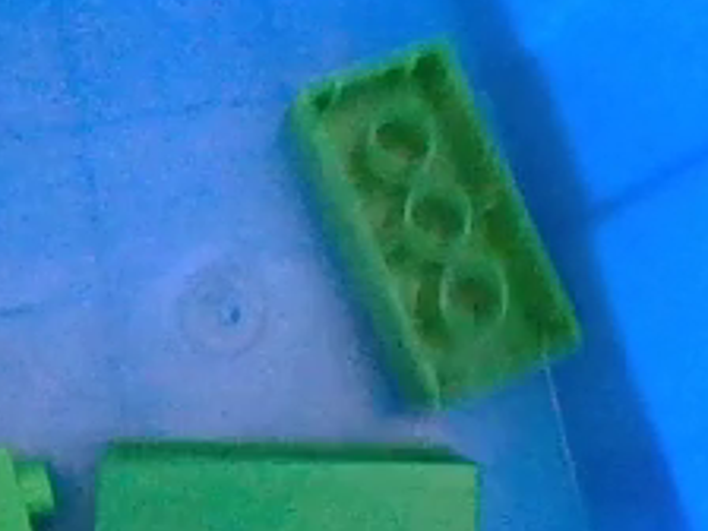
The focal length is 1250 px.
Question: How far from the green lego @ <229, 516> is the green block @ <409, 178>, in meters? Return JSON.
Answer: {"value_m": 0.073}

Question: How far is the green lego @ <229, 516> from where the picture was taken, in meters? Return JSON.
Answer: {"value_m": 0.199}

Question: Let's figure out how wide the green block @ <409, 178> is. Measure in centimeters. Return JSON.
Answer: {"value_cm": 3.4}

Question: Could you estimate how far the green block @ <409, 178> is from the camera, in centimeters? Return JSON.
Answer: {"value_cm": 23.4}

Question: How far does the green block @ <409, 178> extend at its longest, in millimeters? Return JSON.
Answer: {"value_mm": 64}

